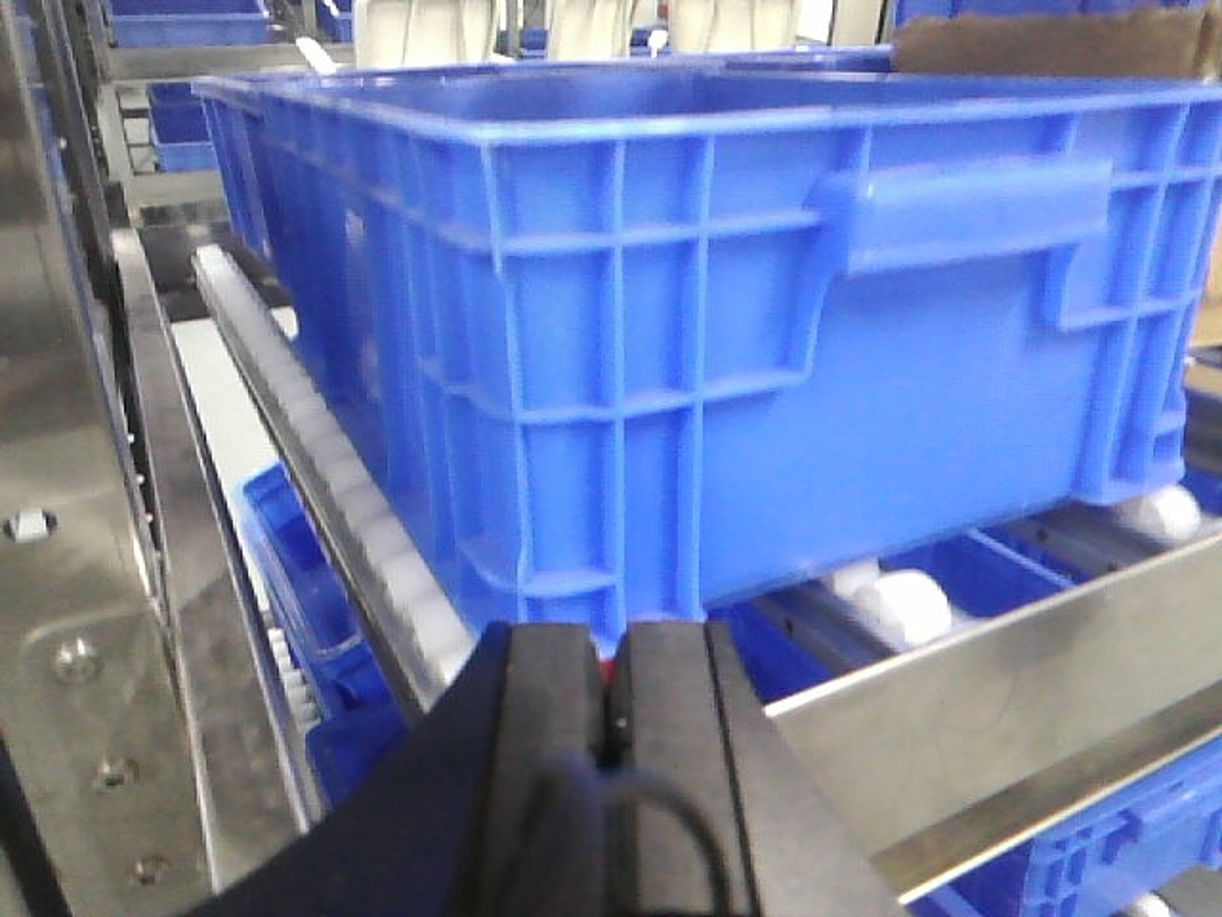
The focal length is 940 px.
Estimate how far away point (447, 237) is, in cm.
25.2
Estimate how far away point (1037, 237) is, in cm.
29.1
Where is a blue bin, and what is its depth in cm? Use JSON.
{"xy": [726, 323], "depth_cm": 27.0}
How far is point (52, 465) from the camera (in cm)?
24.5
